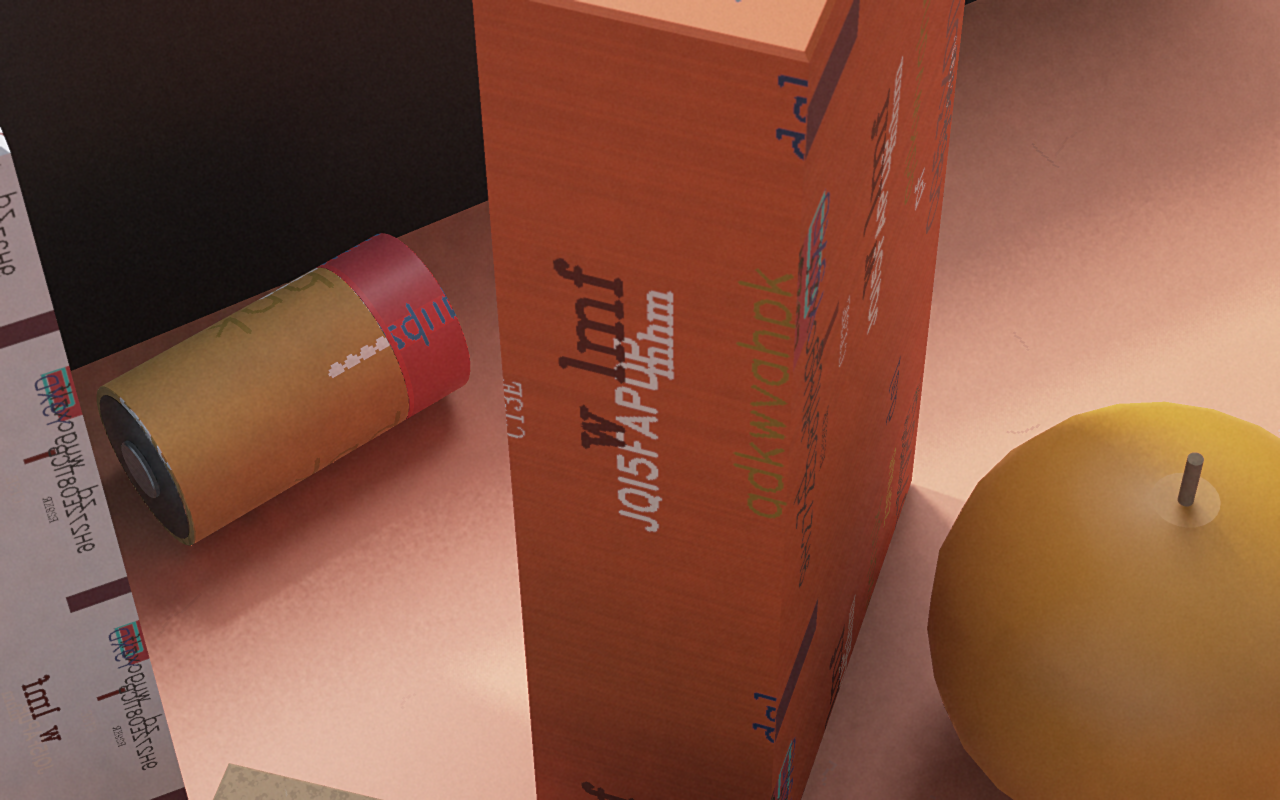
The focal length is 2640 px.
**Please estimate how far the point at [33, 160] lies from the battery at [284, 387].**
About 2.4 inches apart.

**Please estimate how far the point at [281, 319] lies from the point at [532, 770].**
About 3.7 inches apart.

**Please estimate how far the point at [464, 425] lies from the point at [1007, 358].**
About 4.2 inches apart.

**Please estimate how far the point at [796, 122] lies from the point at [1028, 591].**
About 5.1 inches apart.

**Which sits further from the lens, the battery at [284, 387] or the point at [1028, 591]?**
I think the battery at [284, 387].

